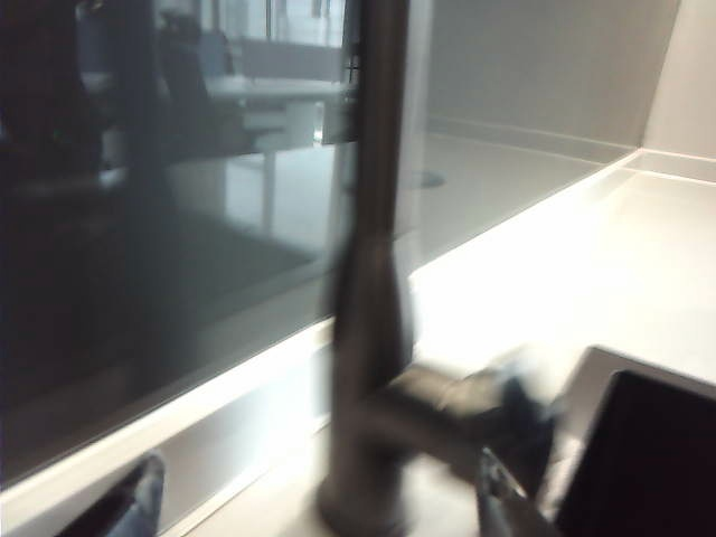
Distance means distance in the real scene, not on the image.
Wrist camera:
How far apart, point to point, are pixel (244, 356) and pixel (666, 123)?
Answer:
1.191 m
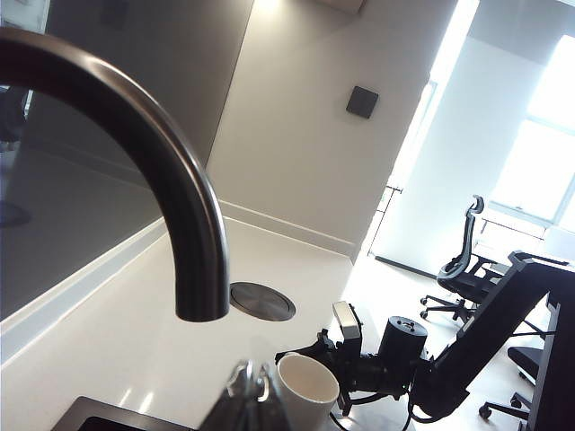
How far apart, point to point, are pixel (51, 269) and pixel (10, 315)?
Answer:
0.091 m
